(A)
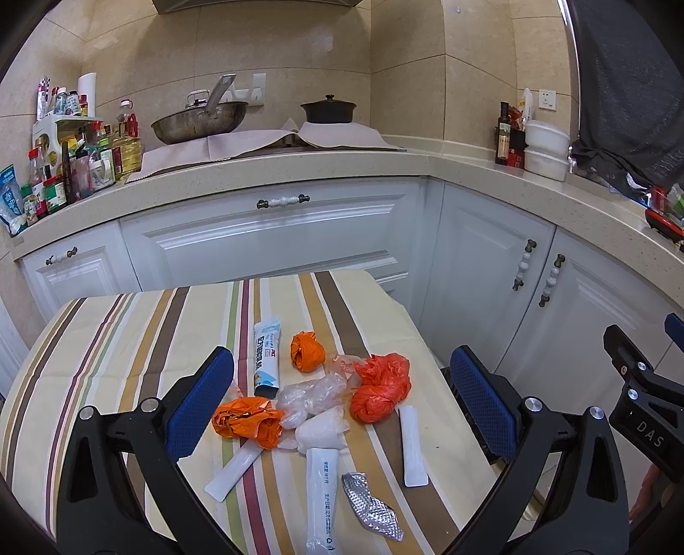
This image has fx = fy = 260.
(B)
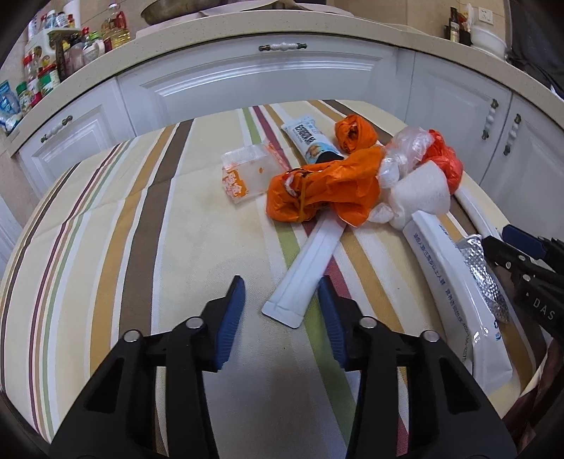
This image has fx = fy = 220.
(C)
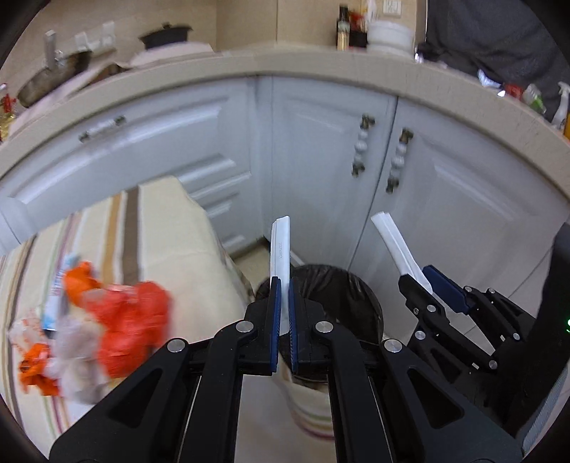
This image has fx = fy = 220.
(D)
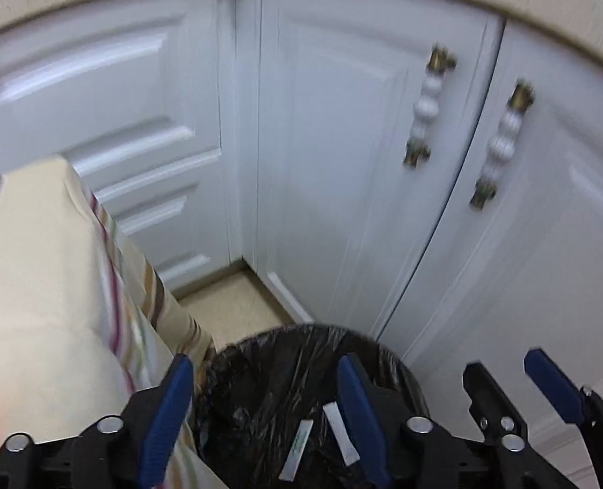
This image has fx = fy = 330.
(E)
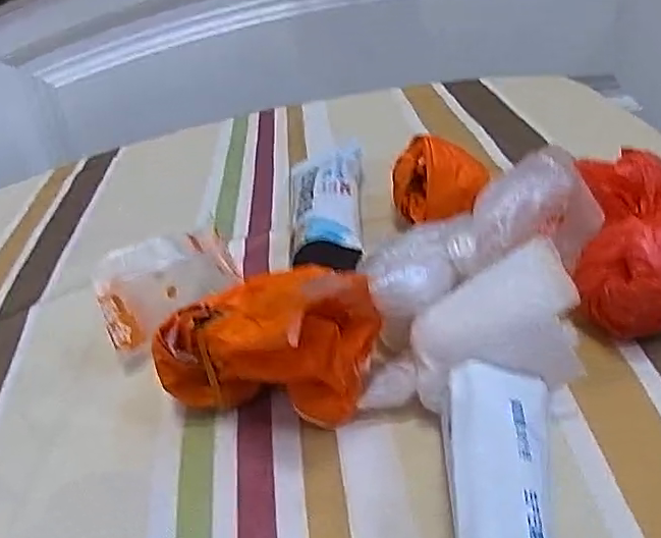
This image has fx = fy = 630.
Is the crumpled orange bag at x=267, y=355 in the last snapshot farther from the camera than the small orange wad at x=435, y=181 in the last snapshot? no
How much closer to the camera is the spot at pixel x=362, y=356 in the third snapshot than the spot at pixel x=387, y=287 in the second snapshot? 5.9 cm
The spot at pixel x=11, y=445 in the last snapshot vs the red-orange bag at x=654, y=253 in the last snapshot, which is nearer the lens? the red-orange bag at x=654, y=253 in the last snapshot
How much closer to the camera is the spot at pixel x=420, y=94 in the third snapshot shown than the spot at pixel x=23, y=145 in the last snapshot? 35.3 cm
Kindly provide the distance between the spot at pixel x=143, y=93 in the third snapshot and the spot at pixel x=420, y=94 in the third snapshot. roughly 51.8 cm
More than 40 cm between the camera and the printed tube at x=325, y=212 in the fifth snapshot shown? no
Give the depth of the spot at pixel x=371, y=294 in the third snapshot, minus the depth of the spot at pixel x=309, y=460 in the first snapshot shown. 25.4 cm
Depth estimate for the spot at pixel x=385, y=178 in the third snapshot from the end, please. roughly 36.3 cm
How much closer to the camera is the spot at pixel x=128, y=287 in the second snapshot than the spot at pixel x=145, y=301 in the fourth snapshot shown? 22.2 cm
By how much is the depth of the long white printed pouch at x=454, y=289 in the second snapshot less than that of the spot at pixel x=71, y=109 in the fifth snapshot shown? 47.9 cm
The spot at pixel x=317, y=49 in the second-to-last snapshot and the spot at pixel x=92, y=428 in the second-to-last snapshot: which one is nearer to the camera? the spot at pixel x=92, y=428 in the second-to-last snapshot
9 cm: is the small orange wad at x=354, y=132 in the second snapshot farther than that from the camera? yes
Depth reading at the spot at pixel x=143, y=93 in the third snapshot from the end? roughly 33.1 cm
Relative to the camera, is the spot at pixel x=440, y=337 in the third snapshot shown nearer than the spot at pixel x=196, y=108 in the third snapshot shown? yes
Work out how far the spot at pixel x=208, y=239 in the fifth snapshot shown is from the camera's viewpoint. roughly 25.7 cm
